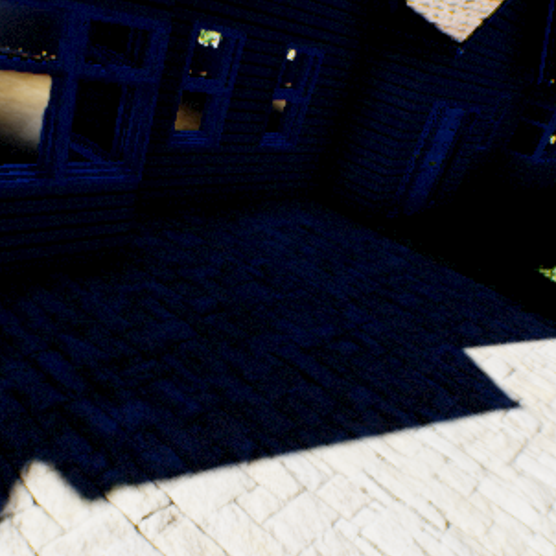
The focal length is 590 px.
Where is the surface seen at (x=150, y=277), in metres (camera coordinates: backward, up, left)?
(-6.58, -0.01, 1.48)

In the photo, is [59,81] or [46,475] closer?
[46,475]

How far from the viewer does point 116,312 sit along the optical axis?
5.69 meters

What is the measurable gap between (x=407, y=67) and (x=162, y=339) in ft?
24.0

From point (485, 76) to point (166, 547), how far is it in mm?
11677

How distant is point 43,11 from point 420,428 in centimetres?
1572

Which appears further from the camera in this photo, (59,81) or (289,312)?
(289,312)

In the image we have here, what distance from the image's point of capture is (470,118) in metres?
13.3

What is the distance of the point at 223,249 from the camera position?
798 centimetres

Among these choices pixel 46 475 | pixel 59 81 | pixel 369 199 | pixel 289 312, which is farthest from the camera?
pixel 369 199

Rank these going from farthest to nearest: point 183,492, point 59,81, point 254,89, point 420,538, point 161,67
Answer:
point 254,89 > point 161,67 > point 59,81 > point 420,538 > point 183,492

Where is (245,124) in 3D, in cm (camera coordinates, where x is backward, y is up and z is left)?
(-917, 232, 54)

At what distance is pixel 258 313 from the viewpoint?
6592 mm

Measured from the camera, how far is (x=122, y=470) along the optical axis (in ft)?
12.7

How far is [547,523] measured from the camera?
485cm

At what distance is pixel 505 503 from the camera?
193 inches

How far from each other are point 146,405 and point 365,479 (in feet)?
5.96

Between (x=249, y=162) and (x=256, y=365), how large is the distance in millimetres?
4896

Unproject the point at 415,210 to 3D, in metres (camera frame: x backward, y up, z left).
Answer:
(-13.17, 1.40, -2.87)

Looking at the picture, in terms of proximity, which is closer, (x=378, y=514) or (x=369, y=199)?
(x=378, y=514)

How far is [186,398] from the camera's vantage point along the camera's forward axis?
4.81 m

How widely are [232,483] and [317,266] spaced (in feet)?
15.5

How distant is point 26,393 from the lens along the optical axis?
13.9ft
